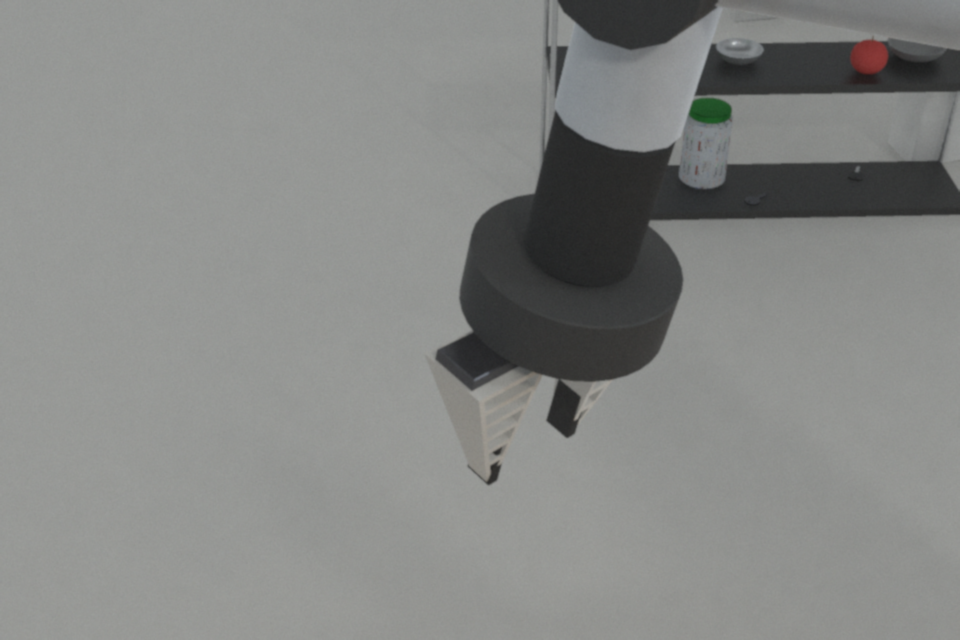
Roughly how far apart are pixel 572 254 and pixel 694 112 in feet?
6.15

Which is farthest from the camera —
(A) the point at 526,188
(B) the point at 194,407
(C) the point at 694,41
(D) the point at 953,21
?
(A) the point at 526,188

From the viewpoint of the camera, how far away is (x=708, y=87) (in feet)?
6.96

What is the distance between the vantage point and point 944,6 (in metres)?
0.32

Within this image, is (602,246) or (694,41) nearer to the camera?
(694,41)

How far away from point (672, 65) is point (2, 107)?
250.9 cm

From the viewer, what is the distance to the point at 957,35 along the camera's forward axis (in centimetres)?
32.8

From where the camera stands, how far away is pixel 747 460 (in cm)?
178.2

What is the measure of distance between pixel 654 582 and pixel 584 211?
124.2cm

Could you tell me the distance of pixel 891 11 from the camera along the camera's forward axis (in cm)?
33.4

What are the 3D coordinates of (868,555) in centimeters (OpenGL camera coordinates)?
(51.0, -30.9, -164.0)

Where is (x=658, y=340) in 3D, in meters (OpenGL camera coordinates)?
(0.067, -0.008, -0.469)

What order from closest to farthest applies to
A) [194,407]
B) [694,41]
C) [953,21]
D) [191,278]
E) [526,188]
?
[953,21] < [694,41] < [194,407] < [191,278] < [526,188]

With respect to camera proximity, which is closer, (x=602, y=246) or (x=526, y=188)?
(x=602, y=246)

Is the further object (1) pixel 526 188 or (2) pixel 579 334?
(1) pixel 526 188

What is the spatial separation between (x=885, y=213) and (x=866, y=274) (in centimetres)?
20.0

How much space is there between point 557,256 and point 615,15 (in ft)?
0.33

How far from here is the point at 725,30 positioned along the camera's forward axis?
9.610ft

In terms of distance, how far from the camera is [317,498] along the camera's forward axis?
5.661ft

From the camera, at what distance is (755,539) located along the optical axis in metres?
1.66

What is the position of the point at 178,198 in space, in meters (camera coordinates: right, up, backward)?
(-0.567, 0.228, -2.347)

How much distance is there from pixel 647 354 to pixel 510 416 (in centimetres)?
6.4

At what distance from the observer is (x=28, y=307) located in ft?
6.82
